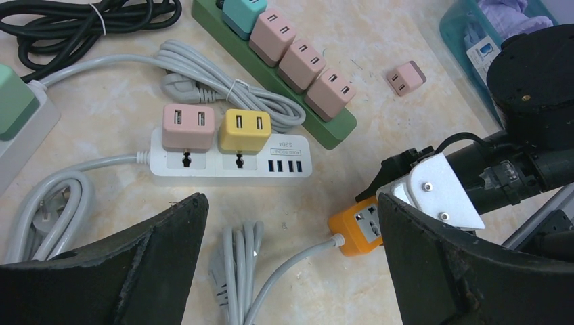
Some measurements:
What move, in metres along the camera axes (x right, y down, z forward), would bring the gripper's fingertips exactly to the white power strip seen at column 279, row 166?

(-0.012, -0.015, 0.152)

